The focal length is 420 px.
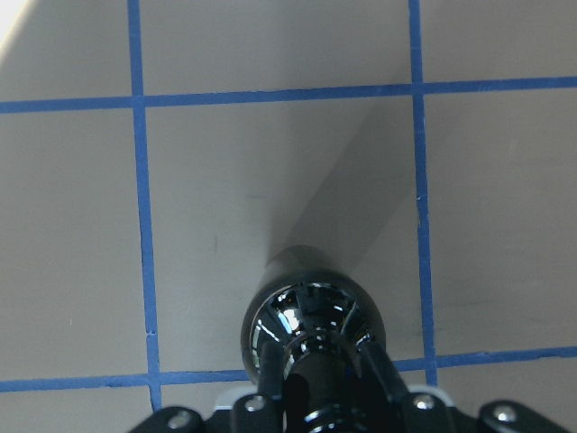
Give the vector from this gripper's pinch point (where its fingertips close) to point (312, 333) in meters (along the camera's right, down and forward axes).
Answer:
(-0.003, -0.006, 0.025)

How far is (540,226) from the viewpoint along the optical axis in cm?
36.8

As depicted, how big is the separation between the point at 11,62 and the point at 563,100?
0.479m

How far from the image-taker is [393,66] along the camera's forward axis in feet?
1.184

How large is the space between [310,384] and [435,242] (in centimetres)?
25.5

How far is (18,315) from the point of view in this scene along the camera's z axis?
14.06 inches

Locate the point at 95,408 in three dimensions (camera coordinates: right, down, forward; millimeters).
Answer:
(-171, 167, 361)

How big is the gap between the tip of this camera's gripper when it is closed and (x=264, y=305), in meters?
0.056

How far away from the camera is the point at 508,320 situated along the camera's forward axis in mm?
370

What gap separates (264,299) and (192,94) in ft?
0.716

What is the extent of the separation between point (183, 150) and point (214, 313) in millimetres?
143

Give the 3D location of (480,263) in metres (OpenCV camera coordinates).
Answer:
(0.166, 0.042, 0.368)

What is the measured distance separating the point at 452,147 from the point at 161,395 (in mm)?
333

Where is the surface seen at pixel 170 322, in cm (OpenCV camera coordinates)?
(-10.5, 9.2, 36.1)

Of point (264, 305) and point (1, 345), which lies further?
point (1, 345)

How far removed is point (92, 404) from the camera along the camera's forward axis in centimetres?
36.1

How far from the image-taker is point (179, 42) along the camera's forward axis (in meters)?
0.355

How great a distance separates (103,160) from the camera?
356mm

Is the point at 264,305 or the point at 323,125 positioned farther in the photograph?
the point at 323,125

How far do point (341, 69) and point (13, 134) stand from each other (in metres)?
0.285

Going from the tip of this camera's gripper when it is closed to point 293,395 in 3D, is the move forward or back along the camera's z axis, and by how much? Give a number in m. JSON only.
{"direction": "back", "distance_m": 0.021}

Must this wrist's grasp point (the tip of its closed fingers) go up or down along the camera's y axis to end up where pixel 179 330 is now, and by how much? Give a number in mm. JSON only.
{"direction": "down", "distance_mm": 41}

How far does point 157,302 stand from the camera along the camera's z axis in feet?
1.183

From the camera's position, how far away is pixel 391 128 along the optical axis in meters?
0.362
